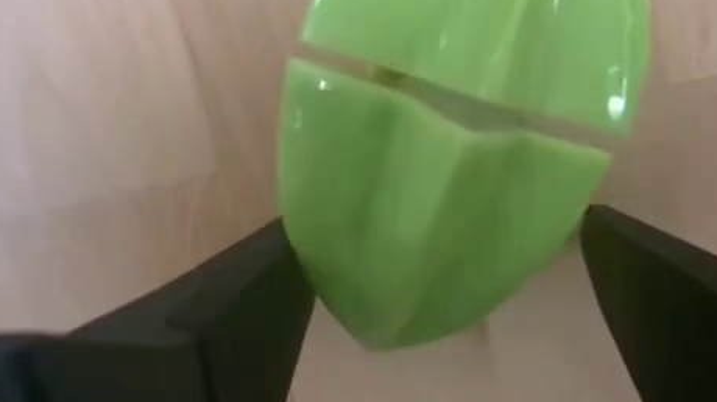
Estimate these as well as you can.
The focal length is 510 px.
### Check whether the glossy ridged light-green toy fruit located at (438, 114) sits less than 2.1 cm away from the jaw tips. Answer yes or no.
no

